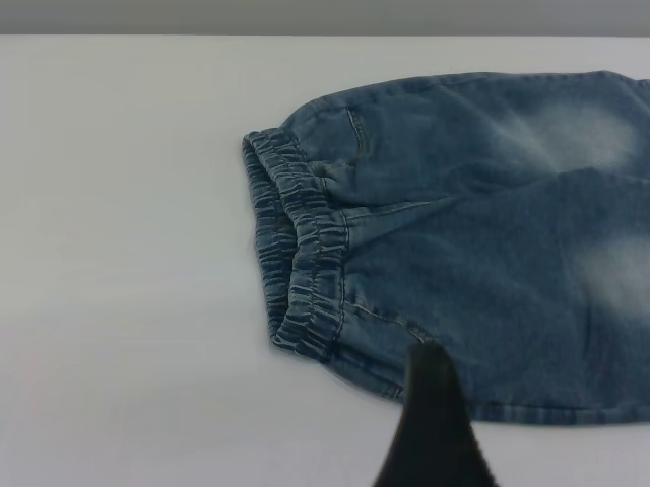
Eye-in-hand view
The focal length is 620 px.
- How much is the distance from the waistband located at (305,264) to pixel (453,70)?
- 37.7 cm
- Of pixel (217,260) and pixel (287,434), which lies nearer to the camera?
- Pixel (287,434)
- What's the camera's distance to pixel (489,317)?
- 50.1 cm
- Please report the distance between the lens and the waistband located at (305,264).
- 50.1 cm
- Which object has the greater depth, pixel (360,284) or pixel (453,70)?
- Pixel (453,70)
